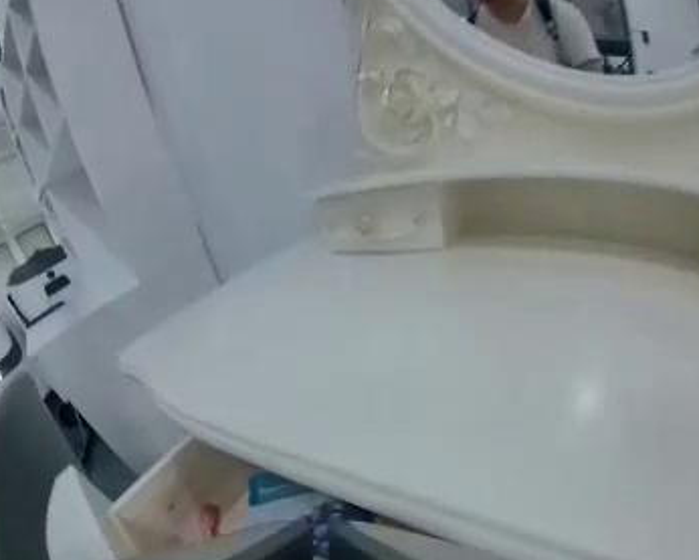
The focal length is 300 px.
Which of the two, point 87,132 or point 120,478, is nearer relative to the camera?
point 87,132

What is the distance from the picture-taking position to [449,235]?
37.4cm

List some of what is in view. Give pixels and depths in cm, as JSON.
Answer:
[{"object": "tabletop", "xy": [550, 383], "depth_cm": 14.6}, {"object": "drawer", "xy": [180, 496], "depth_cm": 21.5}]

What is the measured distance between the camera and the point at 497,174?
295 millimetres

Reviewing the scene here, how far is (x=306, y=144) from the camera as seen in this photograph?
596mm

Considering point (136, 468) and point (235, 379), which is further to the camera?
point (136, 468)

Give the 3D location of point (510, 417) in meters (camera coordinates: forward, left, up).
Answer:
(0.131, -0.081, -0.063)

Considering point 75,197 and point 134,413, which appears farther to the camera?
point 75,197

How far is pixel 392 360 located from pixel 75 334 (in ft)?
2.79

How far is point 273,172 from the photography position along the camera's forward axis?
67.2 cm

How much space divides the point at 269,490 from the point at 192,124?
0.86 m

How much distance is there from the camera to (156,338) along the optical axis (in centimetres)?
33.5

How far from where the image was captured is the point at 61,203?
3.345 feet

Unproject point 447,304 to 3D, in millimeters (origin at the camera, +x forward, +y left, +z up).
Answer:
(250, -81, -18)

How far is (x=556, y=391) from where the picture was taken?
14.0cm

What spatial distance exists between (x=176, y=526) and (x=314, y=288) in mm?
295

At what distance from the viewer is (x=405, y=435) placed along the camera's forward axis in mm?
134

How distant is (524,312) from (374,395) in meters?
0.13
